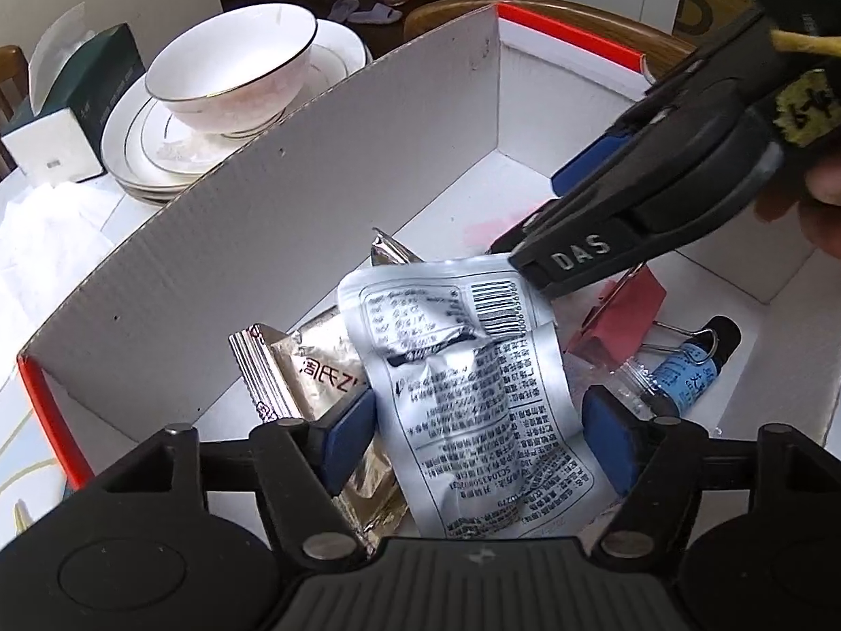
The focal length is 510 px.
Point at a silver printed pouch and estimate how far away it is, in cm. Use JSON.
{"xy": [479, 386], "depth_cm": 14.1}
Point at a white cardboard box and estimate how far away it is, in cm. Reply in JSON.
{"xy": [350, 175], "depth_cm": 23.4}
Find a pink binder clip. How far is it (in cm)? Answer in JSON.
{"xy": [622, 311], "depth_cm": 22.6}
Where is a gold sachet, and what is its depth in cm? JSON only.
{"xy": [302, 365], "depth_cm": 15.9}
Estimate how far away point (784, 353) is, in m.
0.188
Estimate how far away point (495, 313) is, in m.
0.158
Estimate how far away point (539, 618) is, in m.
0.048
